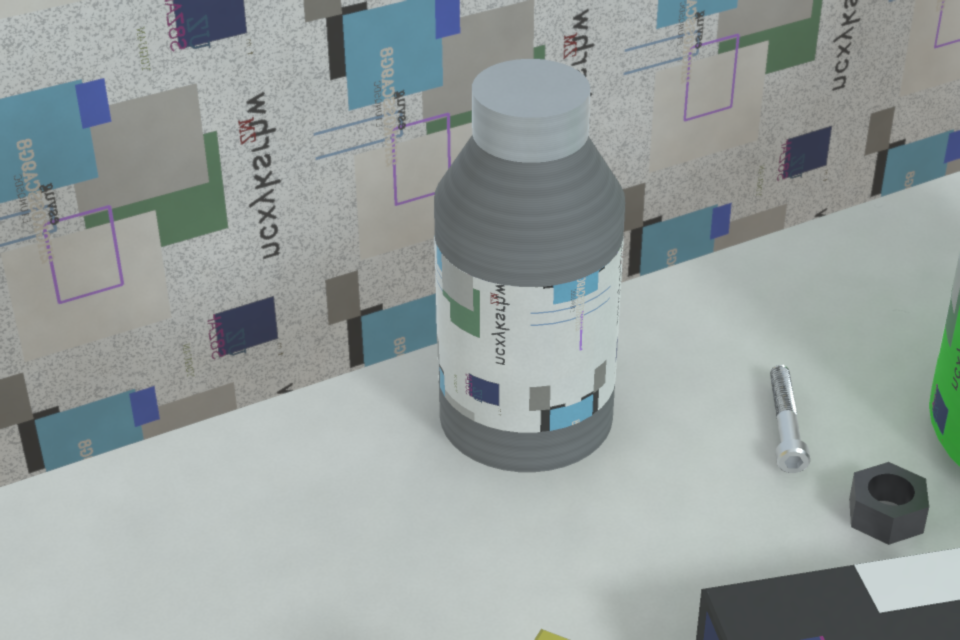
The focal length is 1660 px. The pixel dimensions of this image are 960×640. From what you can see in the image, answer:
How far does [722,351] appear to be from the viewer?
50.8cm

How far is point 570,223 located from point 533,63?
1.72 inches

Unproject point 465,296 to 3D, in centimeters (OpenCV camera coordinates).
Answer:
(-0.4, -0.6, 43.6)

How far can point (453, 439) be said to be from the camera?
18.62 inches

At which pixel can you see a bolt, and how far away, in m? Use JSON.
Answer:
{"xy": [787, 423], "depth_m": 0.470}

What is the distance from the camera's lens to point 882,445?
474 millimetres

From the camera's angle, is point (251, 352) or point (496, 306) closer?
point (496, 306)

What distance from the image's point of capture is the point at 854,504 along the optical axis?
44.3cm

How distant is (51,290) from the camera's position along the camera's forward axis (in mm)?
796

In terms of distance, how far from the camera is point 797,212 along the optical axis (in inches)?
40.30

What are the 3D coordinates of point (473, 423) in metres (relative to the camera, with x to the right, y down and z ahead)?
(-0.002, 0.029, 0.461)

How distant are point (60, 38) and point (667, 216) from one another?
0.387 meters

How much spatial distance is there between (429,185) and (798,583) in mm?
506

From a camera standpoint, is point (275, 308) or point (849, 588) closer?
point (849, 588)

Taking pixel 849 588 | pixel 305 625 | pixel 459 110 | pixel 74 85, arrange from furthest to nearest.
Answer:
pixel 459 110 > pixel 74 85 > pixel 305 625 > pixel 849 588

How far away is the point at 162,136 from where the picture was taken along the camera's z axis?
77.8cm

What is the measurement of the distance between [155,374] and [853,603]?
53.1 cm

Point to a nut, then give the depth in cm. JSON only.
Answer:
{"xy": [894, 491], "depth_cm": 45.2}

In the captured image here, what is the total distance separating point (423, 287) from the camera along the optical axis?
0.909 m
